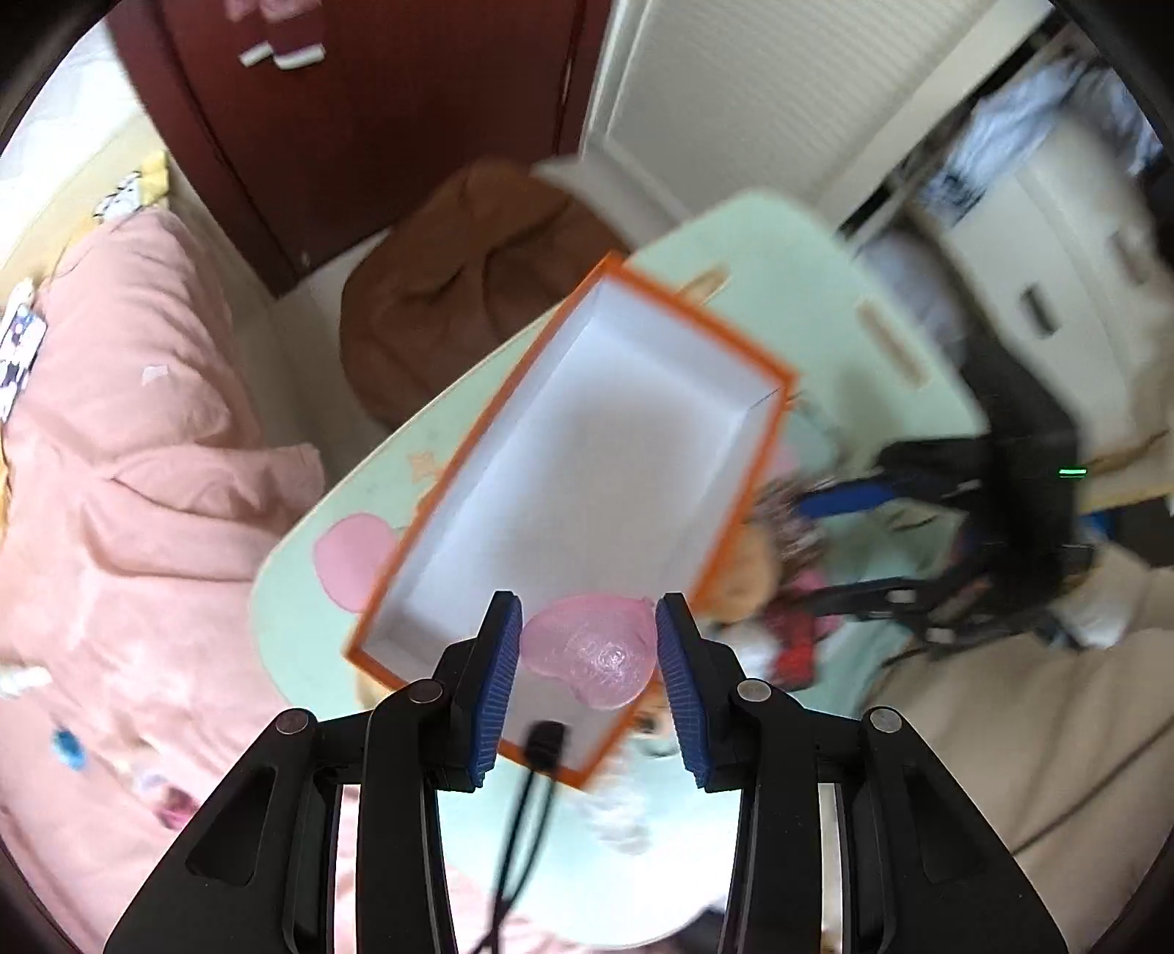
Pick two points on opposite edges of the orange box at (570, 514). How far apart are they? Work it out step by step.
Actual size: about 13.8 cm
Edge pixels: (463, 442), (703, 604)
Apparent size = sqrt((703 - 463)^2 + (604 - 442)^2) = 290 px
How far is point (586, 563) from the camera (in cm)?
26.0
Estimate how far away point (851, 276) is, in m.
0.334
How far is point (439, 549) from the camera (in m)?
0.248
